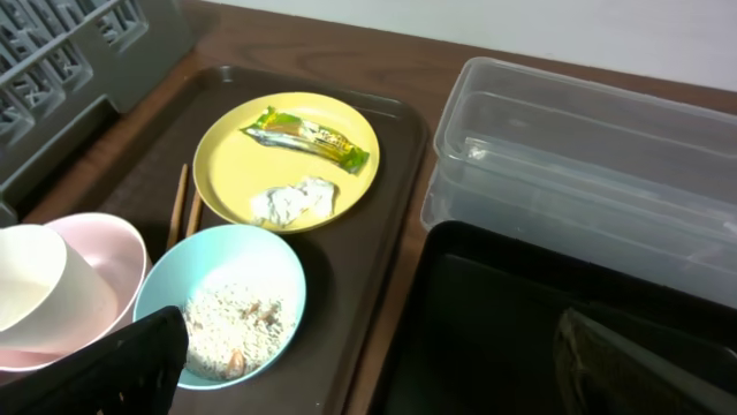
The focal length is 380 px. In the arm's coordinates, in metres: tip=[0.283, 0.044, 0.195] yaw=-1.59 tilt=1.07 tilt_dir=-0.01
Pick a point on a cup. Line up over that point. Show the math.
Cup: at (29, 289)
Where the gripper would land: below the image
Offset right in the image: about -0.239 m
Offset up in the image: about 0.078 m
Image right, in the arm's axes = (cos(yaw), sin(yaw)) = (cos(-1.59), sin(-1.59)) = (-0.019, -1.000)
Image up, in the arm's axes = (-sin(yaw), cos(yaw)) = (1.000, -0.019)
Move = offset right * image right + offset up * image up = -0.239 * (-0.019, -1.000) + 0.078 * (1.000, -0.019) = (0.083, 0.238) m
Target = tip + move = (0.283, 0.044) + (0.083, 0.238) = (0.366, 0.282) m
Distance to move = sqrt(0.083^2 + 0.238^2) = 0.252 m
Lined up before moving (within 0.02 m)? 0.252 >= 0.02, so no
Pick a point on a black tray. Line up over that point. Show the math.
Black tray: at (484, 311)
Where the gripper would land: below the image
Offset right in the image: about 0.093 m
Offset up in the image: about 0.085 m
Image right, in the arm's axes = (cos(yaw), sin(yaw)) = (cos(-1.59), sin(-1.59)) = (-0.019, -1.000)
Image up, in the arm's axes = (-sin(yaw), cos(yaw)) = (1.000, -0.019)
Move = offset right * image right + offset up * image up = 0.093 * (-0.019, -1.000) + 0.085 * (1.000, -0.019) = (0.083, -0.095) m
Target = tip + move = (0.283, 0.044) + (0.083, -0.095) = (0.366, -0.051) m
Distance to move = sqrt(0.083^2 + (-0.095)^2) = 0.126 m
Lined up before moving (within 0.02 m)? 0.126 >= 0.02, so no
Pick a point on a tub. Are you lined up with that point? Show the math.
Tub: at (599, 151)
Where the gripper would land: below the image
Offset right in the image: about 0.221 m
Offset up in the image: about 0.227 m
Image right, in the arm's axes = (cos(yaw), sin(yaw)) = (cos(-1.59), sin(-1.59)) = (-0.019, -1.000)
Image up, in the arm's axes = (-sin(yaw), cos(yaw)) = (1.000, -0.019)
Move = offset right * image right + offset up * image up = 0.221 * (-0.019, -1.000) + 0.227 * (1.000, -0.019) = (0.223, -0.225) m
Target = tip + move = (0.283, 0.044) + (0.223, -0.225) = (0.506, -0.181) m
Distance to move = sqrt(0.223^2 + (-0.225)^2) = 0.317 m
Lined up (within 0.02 m)? 0.317 >= 0.02, so no
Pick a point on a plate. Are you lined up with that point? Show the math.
Plate: at (232, 163)
Where the gripper would land: below the image
Offset right in the image: about -0.142 m
Offset up in the image: about 0.236 m
Image right, in the arm's axes = (cos(yaw), sin(yaw)) = (cos(-1.59), sin(-1.59)) = (-0.019, -1.000)
Image up, in the arm's axes = (-sin(yaw), cos(yaw)) = (1.000, -0.019)
Move = offset right * image right + offset up * image up = -0.142 * (-0.019, -1.000) + 0.236 * (1.000, -0.019) = (0.239, 0.138) m
Target = tip + move = (0.283, 0.044) + (0.239, 0.138) = (0.522, 0.182) m
Distance to move = sqrt(0.239^2 + 0.138^2) = 0.276 m
Lined up (within 0.02 m)? 0.276 >= 0.02, so no
